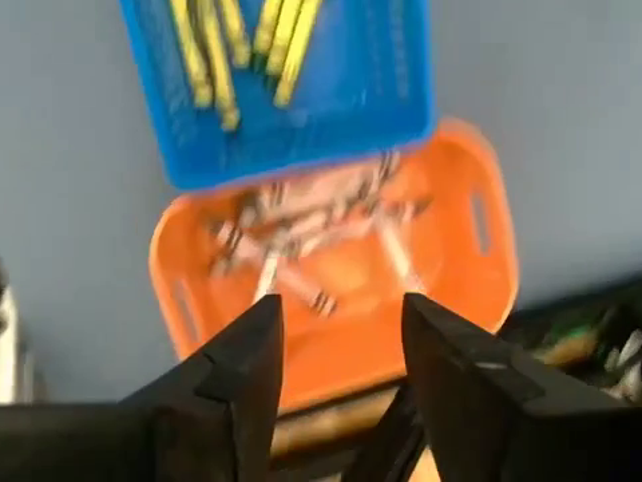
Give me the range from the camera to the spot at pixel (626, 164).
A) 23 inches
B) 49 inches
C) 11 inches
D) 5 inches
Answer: C) 11 inches
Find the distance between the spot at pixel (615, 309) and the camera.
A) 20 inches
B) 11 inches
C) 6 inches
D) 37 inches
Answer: B) 11 inches
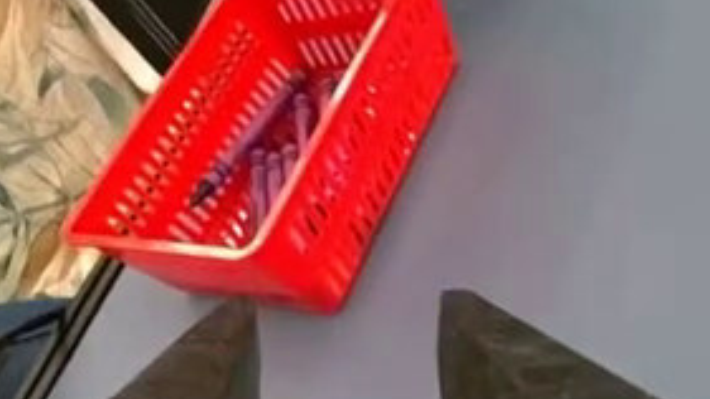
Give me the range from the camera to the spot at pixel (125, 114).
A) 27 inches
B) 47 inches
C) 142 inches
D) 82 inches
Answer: D) 82 inches
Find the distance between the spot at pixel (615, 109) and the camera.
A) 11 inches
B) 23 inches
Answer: A) 11 inches
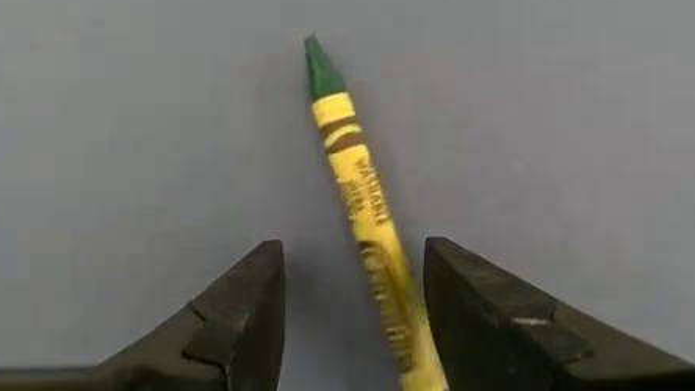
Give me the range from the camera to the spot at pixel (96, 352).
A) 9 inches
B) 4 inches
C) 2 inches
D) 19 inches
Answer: B) 4 inches
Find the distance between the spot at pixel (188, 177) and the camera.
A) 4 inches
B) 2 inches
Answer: A) 4 inches
